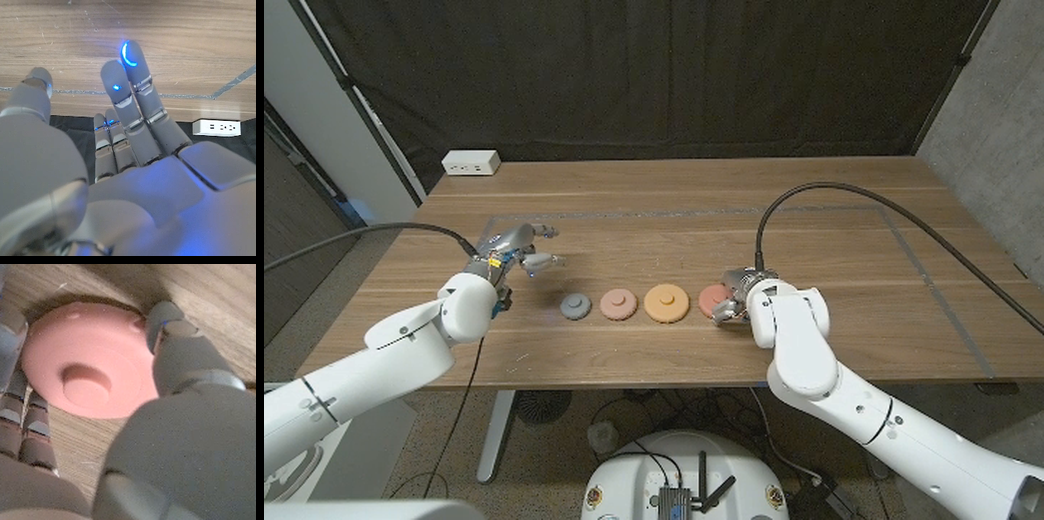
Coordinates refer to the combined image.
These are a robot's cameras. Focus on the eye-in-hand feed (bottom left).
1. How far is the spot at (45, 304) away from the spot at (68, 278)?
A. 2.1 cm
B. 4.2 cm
A. 2.1 cm
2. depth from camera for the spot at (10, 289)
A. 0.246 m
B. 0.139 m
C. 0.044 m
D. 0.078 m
B. 0.139 m
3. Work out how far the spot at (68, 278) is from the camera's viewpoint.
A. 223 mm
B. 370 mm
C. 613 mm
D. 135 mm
D. 135 mm
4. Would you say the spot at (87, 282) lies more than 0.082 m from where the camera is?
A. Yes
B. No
A. Yes
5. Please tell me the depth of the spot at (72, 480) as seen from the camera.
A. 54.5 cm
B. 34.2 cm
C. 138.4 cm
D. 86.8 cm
B. 34.2 cm
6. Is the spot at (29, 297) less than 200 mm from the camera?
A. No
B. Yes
B. Yes
